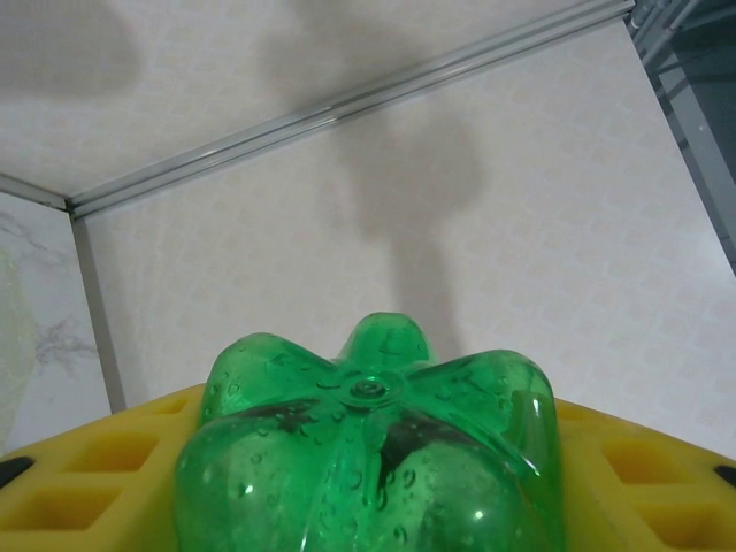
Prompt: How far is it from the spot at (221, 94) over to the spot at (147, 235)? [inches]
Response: 11.5

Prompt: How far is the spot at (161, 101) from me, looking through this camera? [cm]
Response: 59.5

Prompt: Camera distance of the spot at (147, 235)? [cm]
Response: 76.7

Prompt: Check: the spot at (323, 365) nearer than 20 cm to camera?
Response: Yes

